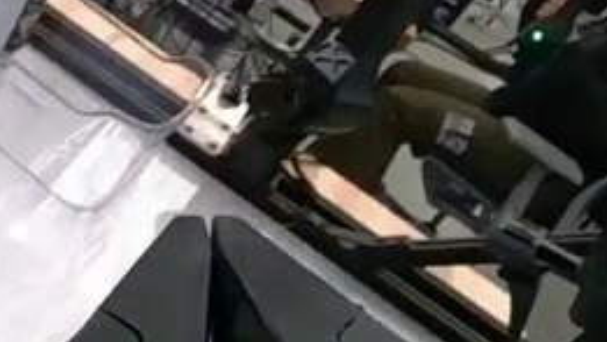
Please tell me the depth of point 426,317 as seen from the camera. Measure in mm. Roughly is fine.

800 millimetres.

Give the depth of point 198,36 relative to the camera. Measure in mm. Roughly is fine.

2809 millimetres.

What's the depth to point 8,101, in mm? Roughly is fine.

653 millimetres.

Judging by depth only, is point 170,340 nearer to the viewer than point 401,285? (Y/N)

Y.

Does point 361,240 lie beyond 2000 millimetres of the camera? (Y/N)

N.

